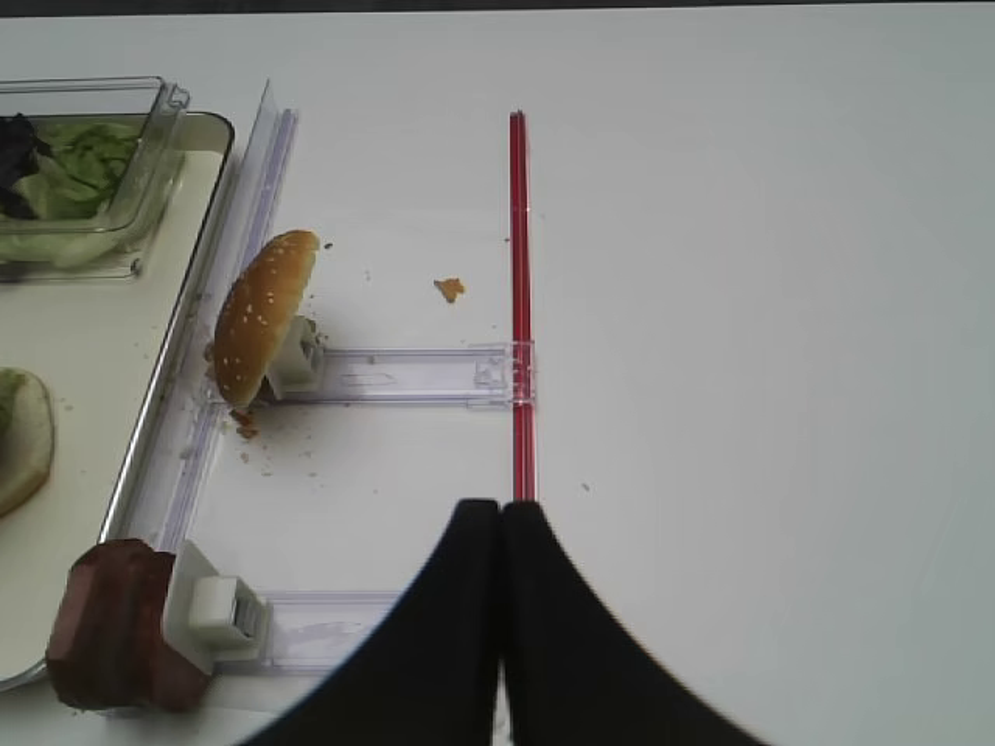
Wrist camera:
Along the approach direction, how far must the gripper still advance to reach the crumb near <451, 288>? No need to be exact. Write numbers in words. thirty-three centimetres
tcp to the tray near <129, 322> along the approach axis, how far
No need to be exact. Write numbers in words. thirty-one centimetres
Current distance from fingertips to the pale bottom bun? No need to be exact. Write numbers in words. thirty-four centimetres
